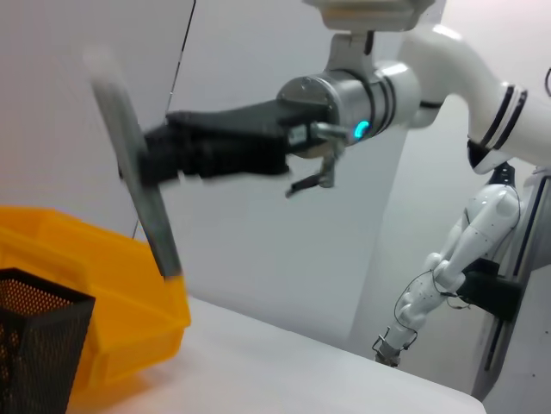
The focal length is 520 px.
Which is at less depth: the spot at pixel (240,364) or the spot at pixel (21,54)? the spot at pixel (240,364)
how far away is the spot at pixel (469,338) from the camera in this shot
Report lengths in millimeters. approx. 2426 mm
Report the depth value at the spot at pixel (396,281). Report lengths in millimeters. approx. 2513 mm
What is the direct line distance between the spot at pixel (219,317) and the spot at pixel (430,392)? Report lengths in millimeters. approx. 317 mm
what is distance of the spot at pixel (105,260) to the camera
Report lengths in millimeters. approx. 564 mm
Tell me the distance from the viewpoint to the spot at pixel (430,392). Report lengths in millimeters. approx. 721 mm
